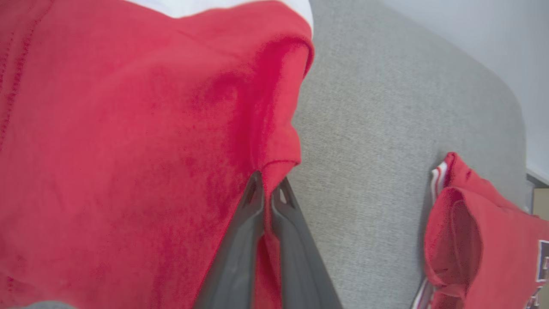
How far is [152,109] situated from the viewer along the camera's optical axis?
0.429ft

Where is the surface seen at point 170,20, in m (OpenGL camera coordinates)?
(-0.075, 0.106, -0.146)

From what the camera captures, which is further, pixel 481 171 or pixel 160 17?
pixel 481 171

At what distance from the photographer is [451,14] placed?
0.339 metres

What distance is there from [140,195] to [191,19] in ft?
0.423

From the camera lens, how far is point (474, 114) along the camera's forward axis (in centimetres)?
23.8

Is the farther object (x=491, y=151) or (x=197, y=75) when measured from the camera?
(x=491, y=151)

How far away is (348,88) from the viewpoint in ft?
0.608

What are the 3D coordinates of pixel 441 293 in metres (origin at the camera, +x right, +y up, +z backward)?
(0.136, -0.101, -0.164)

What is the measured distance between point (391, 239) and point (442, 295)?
57 mm

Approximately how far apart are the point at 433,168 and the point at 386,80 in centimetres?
9.7

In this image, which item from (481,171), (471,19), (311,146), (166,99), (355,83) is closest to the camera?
(166,99)

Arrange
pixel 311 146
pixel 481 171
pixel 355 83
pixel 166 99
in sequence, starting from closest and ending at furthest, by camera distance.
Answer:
pixel 166 99
pixel 311 146
pixel 355 83
pixel 481 171

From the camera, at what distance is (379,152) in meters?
0.185

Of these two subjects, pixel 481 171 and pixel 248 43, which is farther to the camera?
pixel 481 171

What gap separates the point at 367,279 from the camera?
0.562 ft

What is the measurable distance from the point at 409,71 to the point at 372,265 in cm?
19.5

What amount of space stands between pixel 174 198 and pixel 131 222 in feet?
0.088

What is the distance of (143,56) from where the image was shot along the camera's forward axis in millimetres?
135

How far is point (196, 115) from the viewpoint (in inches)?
5.49

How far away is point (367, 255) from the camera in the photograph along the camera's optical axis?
0.173m

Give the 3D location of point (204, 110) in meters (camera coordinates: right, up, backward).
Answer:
(-0.048, 0.040, -0.141)

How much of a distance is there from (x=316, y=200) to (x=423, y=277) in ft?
0.422
